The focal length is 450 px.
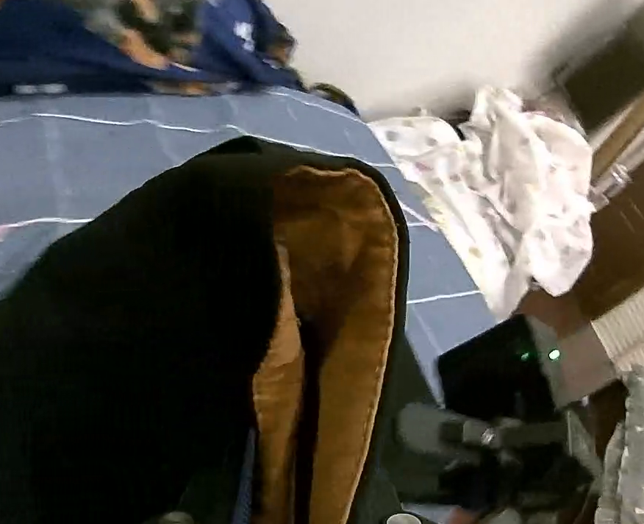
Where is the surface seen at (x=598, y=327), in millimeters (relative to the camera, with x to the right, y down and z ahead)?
(2622, 533, 3677)

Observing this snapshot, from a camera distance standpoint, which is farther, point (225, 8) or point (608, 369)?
point (608, 369)

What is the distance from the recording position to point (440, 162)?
104.8 cm

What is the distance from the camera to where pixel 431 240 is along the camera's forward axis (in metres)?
0.685

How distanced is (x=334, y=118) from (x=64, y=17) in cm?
49.6

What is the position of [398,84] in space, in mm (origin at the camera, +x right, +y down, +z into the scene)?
(187, -429, 1024)

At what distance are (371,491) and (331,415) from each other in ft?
0.059

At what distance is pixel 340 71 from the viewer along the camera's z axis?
2.871 ft

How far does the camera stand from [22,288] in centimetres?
23.6

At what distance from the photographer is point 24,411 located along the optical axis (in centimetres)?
19.3

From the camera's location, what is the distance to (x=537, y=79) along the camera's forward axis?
134.6 centimetres

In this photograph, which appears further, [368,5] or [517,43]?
[517,43]

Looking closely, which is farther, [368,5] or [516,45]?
[516,45]

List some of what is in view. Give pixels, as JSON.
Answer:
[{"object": "pants", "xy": [137, 335]}]

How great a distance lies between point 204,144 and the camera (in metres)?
0.456

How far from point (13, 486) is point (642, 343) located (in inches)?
175.06

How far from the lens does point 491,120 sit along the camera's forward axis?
3.764 ft

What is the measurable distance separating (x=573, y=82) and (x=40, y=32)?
167.0 cm
